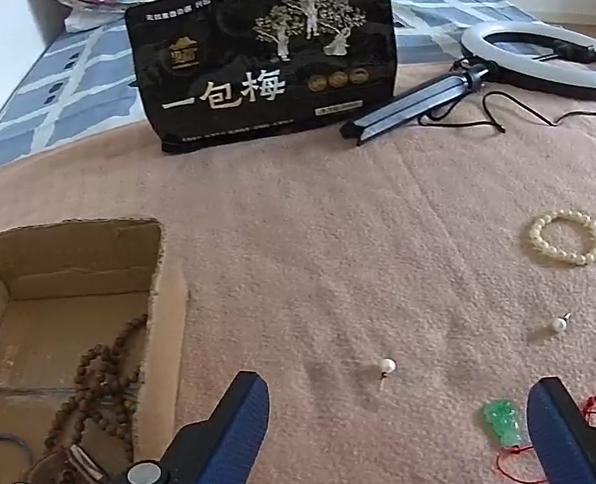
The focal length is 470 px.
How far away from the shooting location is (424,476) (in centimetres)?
20.4

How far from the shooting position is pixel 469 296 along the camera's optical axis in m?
0.283

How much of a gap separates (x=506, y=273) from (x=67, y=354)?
0.978 ft

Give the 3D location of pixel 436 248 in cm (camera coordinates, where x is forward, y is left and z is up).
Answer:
(31.6, -9.5, -0.4)

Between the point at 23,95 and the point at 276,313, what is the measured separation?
0.706m

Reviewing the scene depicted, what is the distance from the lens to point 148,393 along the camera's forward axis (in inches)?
7.92

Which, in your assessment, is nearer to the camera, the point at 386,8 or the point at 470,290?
the point at 470,290

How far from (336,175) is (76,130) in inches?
14.15

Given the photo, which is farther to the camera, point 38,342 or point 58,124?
point 58,124

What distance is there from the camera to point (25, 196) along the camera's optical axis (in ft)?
1.381

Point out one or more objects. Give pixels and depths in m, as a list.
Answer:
- pink blanket (392, 254): 0.317 m
- brown cardboard box (35, 262): 0.298 m

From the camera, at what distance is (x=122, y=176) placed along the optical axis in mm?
426

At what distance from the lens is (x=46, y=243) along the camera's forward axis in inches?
11.38

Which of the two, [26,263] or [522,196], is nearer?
[26,263]

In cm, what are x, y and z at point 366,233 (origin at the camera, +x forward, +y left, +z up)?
(33.3, -4.9, 0.6)

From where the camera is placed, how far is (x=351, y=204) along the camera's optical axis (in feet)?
1.178

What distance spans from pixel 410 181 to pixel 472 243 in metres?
0.085

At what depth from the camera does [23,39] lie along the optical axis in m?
0.798
